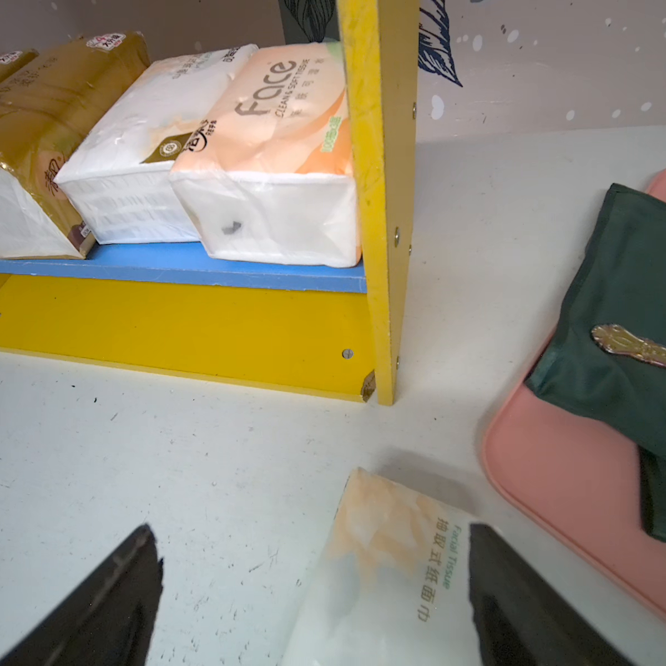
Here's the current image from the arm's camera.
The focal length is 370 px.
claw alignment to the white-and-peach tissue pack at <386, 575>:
right by 39 mm; down by 102 mm
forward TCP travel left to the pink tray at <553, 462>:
130 mm
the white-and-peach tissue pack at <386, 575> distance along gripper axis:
56 mm
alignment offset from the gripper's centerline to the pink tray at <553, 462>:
right by 166 mm; down by 102 mm
